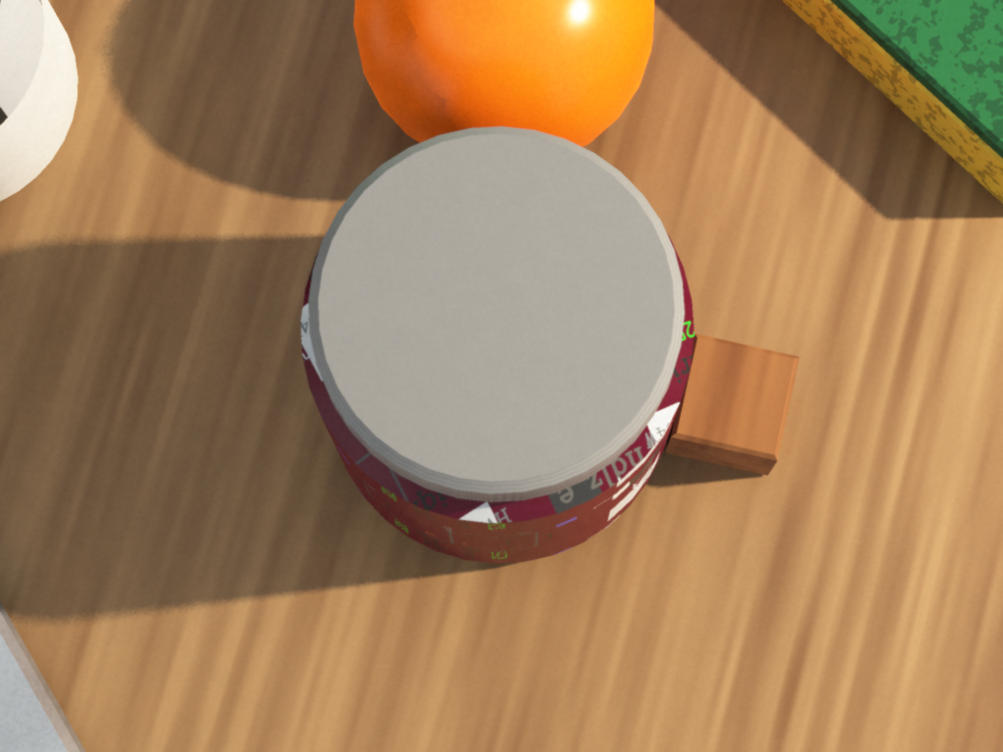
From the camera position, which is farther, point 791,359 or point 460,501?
point 791,359

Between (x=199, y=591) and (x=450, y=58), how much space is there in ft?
0.430

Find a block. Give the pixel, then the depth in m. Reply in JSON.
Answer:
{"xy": [734, 405], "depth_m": 0.519}

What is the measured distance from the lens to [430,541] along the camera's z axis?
1.697 feet

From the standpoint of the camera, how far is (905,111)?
552 millimetres

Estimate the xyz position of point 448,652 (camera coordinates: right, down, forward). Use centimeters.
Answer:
(-1.2, 6.1, 53.3)

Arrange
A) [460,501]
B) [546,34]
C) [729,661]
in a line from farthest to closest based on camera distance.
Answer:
[729,661]
[546,34]
[460,501]

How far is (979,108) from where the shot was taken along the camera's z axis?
52.5 centimetres

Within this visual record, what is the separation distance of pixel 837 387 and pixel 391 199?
0.445ft

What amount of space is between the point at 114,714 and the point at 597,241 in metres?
0.163

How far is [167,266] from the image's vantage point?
0.550 m

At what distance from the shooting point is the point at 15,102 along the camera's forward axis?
0.513 m

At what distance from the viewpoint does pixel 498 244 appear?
1.484 ft

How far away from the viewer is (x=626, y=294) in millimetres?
450

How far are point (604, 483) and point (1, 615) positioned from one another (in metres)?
0.146

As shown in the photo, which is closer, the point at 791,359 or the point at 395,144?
the point at 791,359

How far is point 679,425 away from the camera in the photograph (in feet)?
1.701

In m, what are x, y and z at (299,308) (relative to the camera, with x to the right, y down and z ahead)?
(-0.046, -0.015, 0.548)
